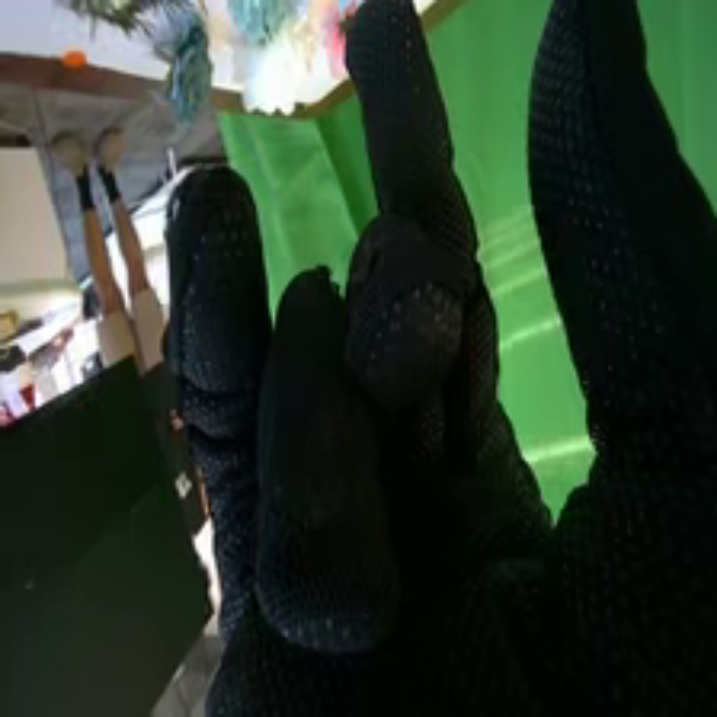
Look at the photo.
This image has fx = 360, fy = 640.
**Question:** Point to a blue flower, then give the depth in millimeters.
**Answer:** (187, 68), 247 millimeters

